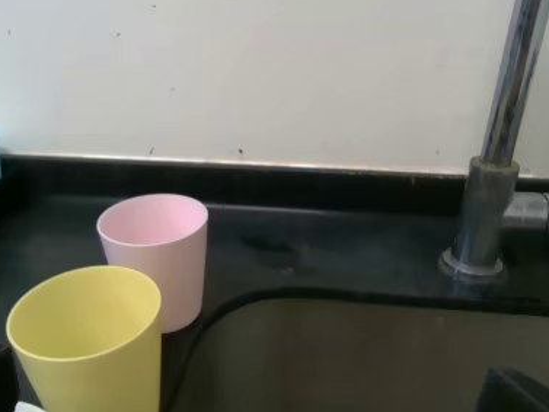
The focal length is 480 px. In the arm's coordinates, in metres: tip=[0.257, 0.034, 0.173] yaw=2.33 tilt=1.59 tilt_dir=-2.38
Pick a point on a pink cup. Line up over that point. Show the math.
Pink cup: at (153, 224)
Spot straight below the gripper: below the picture
Error right in the picture ~ -0.081 m
Error up in the picture ~ 0.248 m
Picture right, in the arm's axes = (cos(yaw), sin(yaw)) = (cos(2.33), sin(2.33)) = (-0.688, 0.725)
Picture up, in the arm's axes = (-sin(yaw), cos(yaw)) = (-0.725, -0.688)
Move = error right * picture right + error up * picture up = -0.081 * (-0.688, 0.725) + 0.248 * (-0.725, -0.688) = (-0.124, -0.229) m
New position = tip + move = (0.257, 0.034) + (-0.124, -0.229) = (0.133, -0.195) m
Length of the move = sqrt((-0.124)**2 + (-0.229)**2) = 0.260 m
Lined up before moving (within 0.02 m)? 0.260 >= 0.02, so no
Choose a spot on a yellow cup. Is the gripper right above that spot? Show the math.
Yellow cup: at (82, 322)
Spot straight below the gripper: below the picture
Error right in the picture ~ -0.104 m
Error up in the picture ~ 0.146 m
Picture right, in the arm's axes = (cos(yaw), sin(yaw)) = (cos(2.33), sin(2.33)) = (-0.688, 0.725)
Picture up, in the arm's axes = (-sin(yaw), cos(yaw)) = (-0.725, -0.688)
Move = error right * picture right + error up * picture up = -0.104 * (-0.688, 0.725) + 0.146 * (-0.725, -0.688) = (-0.034, -0.176) m
New position = tip + move = (0.257, 0.034) + (-0.034, -0.176) = (0.223, -0.142) m
Length of the move = sqrt((-0.034)**2 + (-0.176)**2) = 0.179 m
Lined up (within 0.02 m)? 0.179 >= 0.02, so no
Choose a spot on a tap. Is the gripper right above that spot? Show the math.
Tap: at (497, 208)
Spot straight below the gripper: below the picture
Error right in the picture ~ 0.192 m
Error up in the picture ~ 0.277 m
Picture right, in the arm's axes = (cos(yaw), sin(yaw)) = (cos(2.33), sin(2.33)) = (-0.688, 0.725)
Picture up, in the arm's axes = (-sin(yaw), cos(yaw)) = (-0.725, -0.688)
Move = error right * picture right + error up * picture up = 0.192 * (-0.688, 0.725) + 0.277 * (-0.725, -0.688) = (-0.333, -0.051) m
New position = tip + move = (0.257, 0.034) + (-0.333, -0.051) = (-0.076, -0.017) m
Length of the move = sqrt((-0.333)**2 + (-0.051)**2) = 0.337 m
Lined up (within 0.02 m)? 0.337 >= 0.02, so no
